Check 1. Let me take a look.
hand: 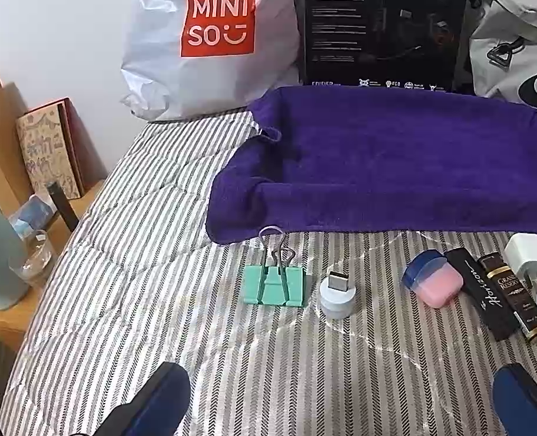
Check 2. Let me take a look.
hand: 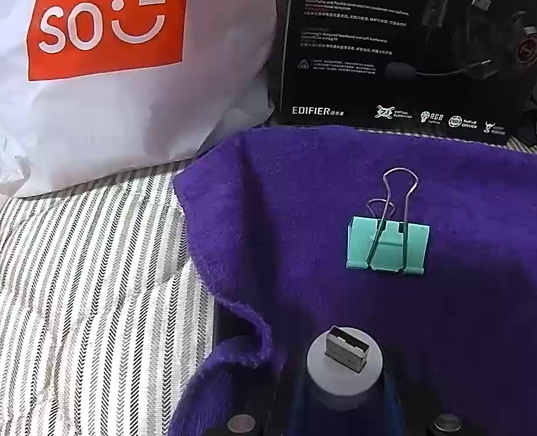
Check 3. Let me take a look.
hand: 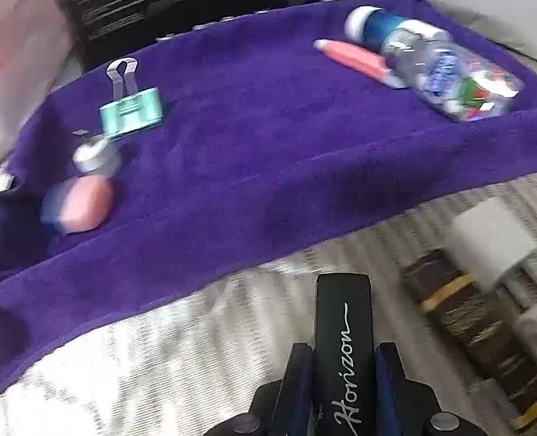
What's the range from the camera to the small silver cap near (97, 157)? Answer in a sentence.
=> The small silver cap near (97, 157) appears at a camera distance of 19.4 cm.
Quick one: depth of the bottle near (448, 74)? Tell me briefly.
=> The depth of the bottle near (448, 74) is 17.0 cm.
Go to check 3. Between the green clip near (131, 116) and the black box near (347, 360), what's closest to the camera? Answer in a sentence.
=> Between the green clip near (131, 116) and the black box near (347, 360), the lens is nearest to the black box.
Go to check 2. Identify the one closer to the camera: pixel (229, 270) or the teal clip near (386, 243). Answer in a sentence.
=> Of the teal clip near (386, 243) and pixel (229, 270), the one nearer the lens is pixel (229, 270).
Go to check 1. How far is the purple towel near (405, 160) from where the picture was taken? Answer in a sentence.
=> The distance from the camera to the purple towel near (405, 160) is 34.1 cm.
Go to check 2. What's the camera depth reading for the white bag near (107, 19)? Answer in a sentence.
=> The distance between the lens and the white bag near (107, 19) is 13.9 cm.
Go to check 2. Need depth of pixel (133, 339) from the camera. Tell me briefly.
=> The range from the camera to pixel (133, 339) is 16.4 cm.
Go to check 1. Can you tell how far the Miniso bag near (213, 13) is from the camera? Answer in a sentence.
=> By my estimate, the Miniso bag near (213, 13) is 36.3 cm from the camera.
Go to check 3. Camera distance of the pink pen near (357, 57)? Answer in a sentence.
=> The pink pen near (357, 57) is at a depth of 23.5 cm.
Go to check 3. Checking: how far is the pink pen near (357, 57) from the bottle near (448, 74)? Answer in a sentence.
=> A straight line from the pink pen near (357, 57) to the bottle near (448, 74) would be 8.1 cm long.
